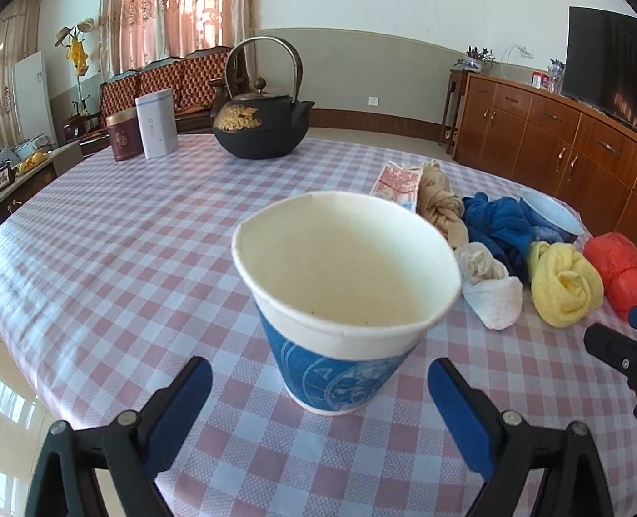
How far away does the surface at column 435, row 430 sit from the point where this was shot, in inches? 4.4 inches.
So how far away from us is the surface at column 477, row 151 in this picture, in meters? 1.589 meters.
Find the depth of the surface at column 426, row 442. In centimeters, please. 10.6 centimeters.
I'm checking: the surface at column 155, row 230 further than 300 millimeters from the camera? Nope.
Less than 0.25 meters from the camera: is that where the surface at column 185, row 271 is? Yep.
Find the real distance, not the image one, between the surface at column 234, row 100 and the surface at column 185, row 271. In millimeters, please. 282 millimeters.
